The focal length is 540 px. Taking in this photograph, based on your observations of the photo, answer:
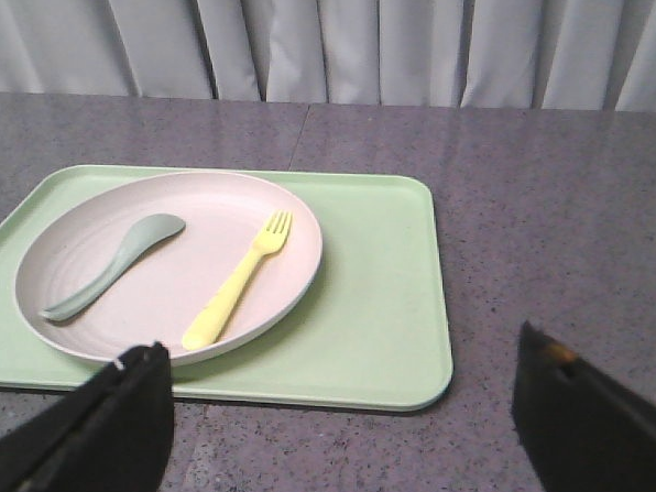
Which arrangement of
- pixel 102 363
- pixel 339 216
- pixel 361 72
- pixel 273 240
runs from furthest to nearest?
pixel 361 72
pixel 339 216
pixel 273 240
pixel 102 363

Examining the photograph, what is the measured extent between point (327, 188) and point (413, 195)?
0.084 m

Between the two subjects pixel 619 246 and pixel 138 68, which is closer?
pixel 619 246

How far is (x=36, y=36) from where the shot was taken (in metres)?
0.692

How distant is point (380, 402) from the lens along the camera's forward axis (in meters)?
0.328

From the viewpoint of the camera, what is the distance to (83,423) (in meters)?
0.084

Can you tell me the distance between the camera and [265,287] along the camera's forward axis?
0.422 m

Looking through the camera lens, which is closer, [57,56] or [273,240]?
[273,240]

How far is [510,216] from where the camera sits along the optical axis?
49.8cm

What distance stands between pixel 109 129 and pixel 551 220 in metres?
0.502

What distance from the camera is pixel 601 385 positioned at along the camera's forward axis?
0.089 metres

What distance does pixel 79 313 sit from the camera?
402 mm

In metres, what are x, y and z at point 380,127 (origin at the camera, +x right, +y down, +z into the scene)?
(0.063, -0.143, 0.648)

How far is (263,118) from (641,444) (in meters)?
0.637

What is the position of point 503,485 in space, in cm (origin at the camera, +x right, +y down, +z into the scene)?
(9.5, 13.0, 30.0)

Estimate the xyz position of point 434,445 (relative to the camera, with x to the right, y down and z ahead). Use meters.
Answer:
(0.062, 0.115, 0.319)

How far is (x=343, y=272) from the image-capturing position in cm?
43.5

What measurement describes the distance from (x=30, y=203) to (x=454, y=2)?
1.609 feet

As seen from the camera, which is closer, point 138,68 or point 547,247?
point 547,247

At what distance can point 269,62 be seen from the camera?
27.16 inches

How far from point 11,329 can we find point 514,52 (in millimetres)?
586

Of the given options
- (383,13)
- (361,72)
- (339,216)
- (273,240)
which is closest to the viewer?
(273,240)

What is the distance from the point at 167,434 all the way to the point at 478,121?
2.013 feet
